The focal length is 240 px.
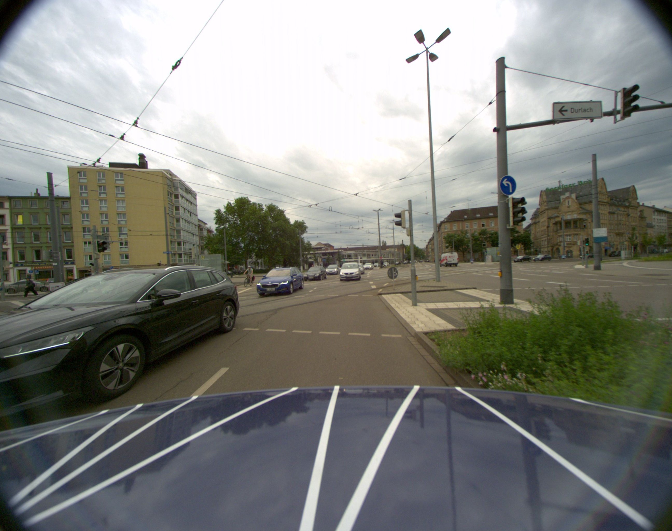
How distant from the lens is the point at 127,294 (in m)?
4.36

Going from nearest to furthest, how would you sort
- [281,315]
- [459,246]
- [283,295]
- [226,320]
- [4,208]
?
[226,320]
[281,315]
[283,295]
[4,208]
[459,246]

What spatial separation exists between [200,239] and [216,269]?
28431 millimetres

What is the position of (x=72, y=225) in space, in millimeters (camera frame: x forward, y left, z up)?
(45439, 51051, 8156)

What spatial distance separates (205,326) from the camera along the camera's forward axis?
185 inches

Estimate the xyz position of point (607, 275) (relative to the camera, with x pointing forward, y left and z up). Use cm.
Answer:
(1760, -2013, -55)

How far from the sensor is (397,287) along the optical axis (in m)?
13.9

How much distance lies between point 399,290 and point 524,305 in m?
5.40

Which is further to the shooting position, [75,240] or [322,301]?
[75,240]

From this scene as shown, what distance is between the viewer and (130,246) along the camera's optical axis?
47.6 meters

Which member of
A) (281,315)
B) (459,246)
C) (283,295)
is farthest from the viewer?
(459,246)

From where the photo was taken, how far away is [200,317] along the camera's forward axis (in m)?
4.63

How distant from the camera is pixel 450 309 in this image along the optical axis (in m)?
7.42

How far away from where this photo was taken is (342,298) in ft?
36.3

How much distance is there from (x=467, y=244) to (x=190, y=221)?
81440mm

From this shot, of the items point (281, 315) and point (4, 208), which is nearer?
point (281, 315)

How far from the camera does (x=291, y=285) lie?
1269 centimetres

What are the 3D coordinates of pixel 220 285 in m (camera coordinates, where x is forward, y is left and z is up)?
(5.77, 2.85, -0.41)

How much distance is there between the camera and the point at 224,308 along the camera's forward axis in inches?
219

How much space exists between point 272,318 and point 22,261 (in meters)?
67.1

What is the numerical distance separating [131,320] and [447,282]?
580 inches

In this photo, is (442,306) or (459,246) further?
(459,246)

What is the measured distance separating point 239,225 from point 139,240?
20.3m
